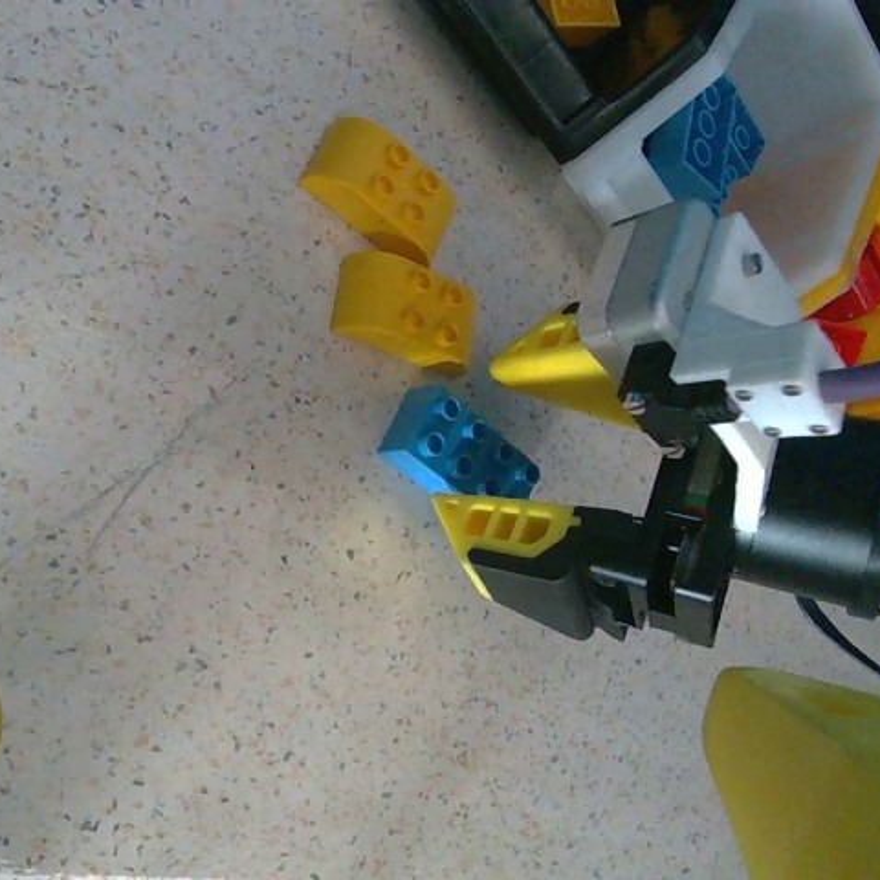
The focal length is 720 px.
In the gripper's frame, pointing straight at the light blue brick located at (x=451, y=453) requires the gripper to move down.
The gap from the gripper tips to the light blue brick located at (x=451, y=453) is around 18.8 cm.
